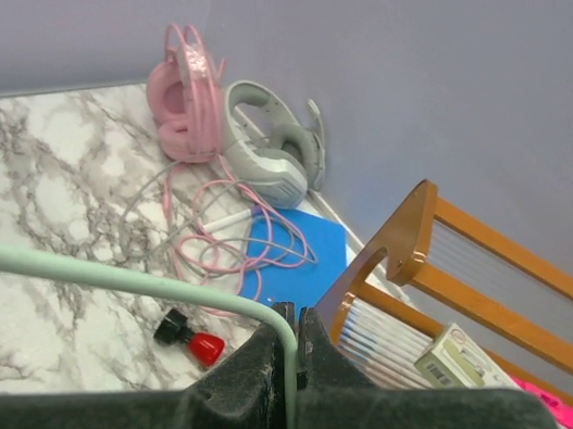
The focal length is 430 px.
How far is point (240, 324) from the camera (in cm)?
55.2
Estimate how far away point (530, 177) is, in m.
0.514
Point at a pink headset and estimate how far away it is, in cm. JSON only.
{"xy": [185, 96], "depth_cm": 52.9}
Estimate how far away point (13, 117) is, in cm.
58.6
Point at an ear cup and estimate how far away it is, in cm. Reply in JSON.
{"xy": [296, 140], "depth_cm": 71.1}
